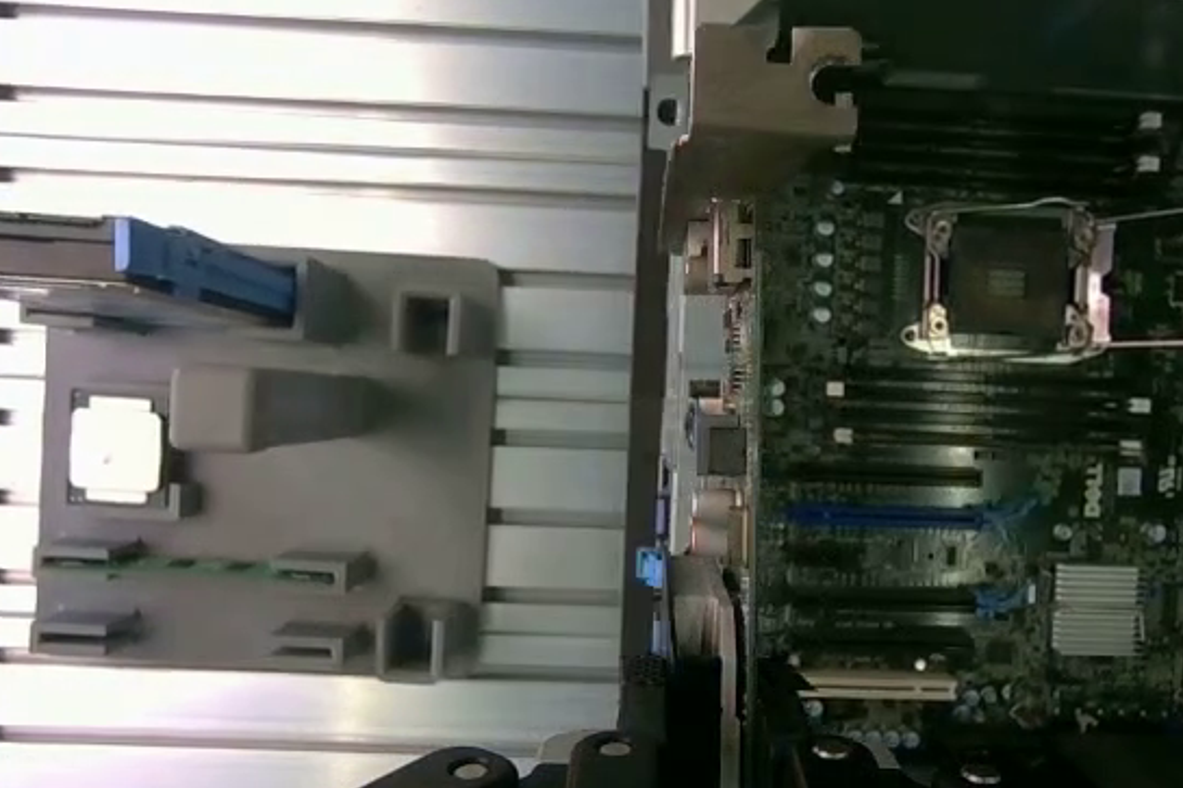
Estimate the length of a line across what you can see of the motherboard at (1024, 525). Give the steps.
True size ≈ 27.3 cm
Endpoints: (1002, 166), (1037, 725)
Size in the image = √((1037 − 1002)² + (725 − 166)²) = 560 px
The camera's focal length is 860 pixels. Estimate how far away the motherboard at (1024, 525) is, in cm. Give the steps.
Depth = focal length × true size / size in the image = 860 × 27.3 / 560 = 41.9 cm
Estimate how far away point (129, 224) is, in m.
0.26
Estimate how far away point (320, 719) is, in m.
0.43
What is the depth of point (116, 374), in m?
0.41
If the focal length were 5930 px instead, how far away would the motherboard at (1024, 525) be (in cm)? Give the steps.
Depth = focal length × true size / size in the image = 5930 × 27.3 / 560 = 289.1 cm
